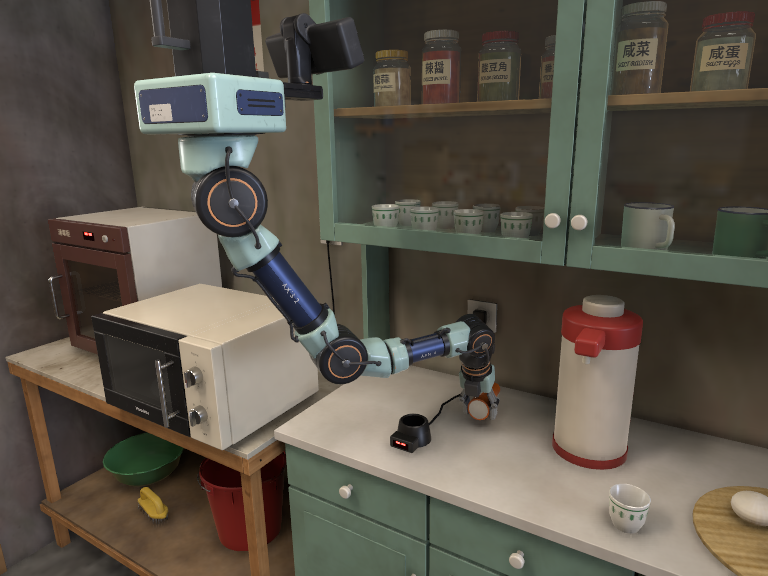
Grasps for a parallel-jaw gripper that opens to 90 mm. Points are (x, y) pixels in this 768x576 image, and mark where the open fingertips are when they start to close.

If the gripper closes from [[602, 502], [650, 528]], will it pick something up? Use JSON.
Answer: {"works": true}

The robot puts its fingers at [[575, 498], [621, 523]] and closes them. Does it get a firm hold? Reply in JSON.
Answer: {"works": false, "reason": "slips"}

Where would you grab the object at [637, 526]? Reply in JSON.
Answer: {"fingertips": [[600, 511], [656, 525]]}

